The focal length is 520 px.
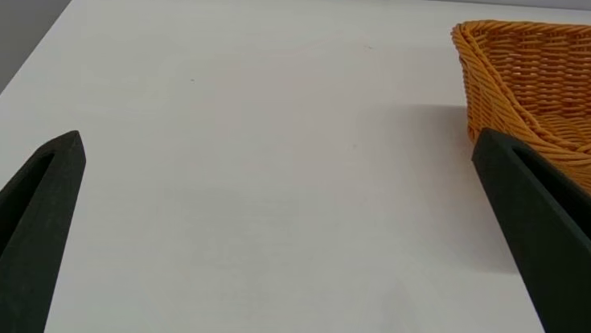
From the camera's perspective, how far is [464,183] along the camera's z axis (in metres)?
0.45

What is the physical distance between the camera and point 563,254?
0.10 metres

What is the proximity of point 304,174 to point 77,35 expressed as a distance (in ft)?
1.07

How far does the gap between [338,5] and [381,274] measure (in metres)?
0.45

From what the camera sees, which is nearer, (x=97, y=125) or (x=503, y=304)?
(x=503, y=304)

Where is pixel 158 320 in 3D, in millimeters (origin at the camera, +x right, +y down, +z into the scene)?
(-84, 93, 307)

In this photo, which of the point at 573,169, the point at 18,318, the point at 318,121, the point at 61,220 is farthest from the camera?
the point at 318,121

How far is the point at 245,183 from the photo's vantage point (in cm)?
41.1

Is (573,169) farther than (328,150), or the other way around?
(328,150)

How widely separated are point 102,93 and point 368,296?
31.3 cm

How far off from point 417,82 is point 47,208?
517 millimetres

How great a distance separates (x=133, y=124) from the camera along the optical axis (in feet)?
1.49

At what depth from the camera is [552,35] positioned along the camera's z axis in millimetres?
518

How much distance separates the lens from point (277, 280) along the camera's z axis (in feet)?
1.13

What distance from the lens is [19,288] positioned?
0.08m

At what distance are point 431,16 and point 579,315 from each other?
670 mm

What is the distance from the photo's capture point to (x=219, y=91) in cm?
51.0

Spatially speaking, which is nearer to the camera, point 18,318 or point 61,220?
point 18,318

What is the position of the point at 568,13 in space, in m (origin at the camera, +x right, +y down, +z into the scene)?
(0.386, -0.219, 0.774)

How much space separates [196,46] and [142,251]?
0.984ft

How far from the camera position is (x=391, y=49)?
625mm

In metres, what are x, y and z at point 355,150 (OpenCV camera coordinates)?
(0.051, -0.014, 0.463)

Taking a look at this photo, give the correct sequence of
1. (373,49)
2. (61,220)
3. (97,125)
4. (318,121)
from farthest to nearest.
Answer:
(373,49), (318,121), (97,125), (61,220)
